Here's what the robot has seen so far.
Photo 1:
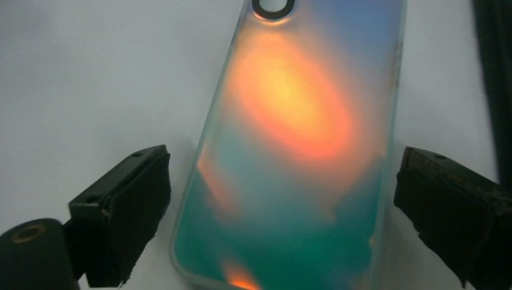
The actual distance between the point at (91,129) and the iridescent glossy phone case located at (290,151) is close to 90 mm.
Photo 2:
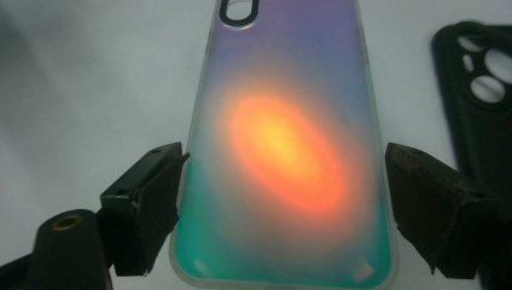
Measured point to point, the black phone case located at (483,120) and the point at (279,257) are 140 mm apart.
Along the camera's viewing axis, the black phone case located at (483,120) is 141 mm out.
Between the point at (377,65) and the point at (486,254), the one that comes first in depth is the point at (486,254).
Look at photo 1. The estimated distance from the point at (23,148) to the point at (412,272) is 171 mm.
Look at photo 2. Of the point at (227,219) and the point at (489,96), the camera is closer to the point at (227,219).
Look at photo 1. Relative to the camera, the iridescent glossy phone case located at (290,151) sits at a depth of 112 mm.
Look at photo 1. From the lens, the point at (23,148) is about 116 mm away.
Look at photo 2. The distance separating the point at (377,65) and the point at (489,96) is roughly 62 mm.
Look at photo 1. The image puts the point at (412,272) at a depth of 100 mm.
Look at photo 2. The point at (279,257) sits 80 mm from the camera.
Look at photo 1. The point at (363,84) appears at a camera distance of 120 mm.
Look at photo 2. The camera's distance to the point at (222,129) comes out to 96 mm.
